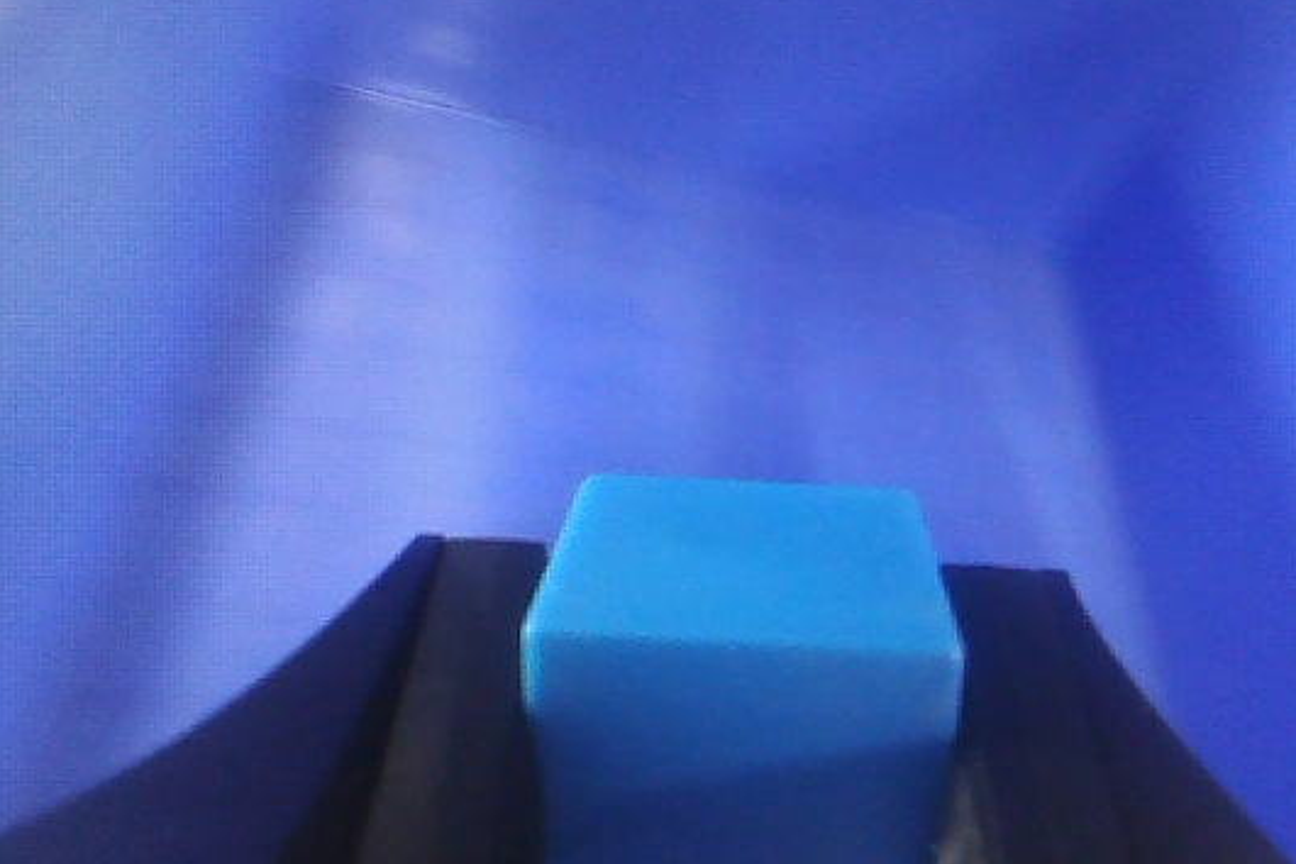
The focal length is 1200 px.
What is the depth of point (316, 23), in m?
0.413
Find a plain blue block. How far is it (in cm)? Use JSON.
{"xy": [740, 682], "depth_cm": 9.2}
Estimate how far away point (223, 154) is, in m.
0.363
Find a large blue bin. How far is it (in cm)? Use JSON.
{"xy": [694, 242], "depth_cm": 44.2}
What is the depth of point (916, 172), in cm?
46.2
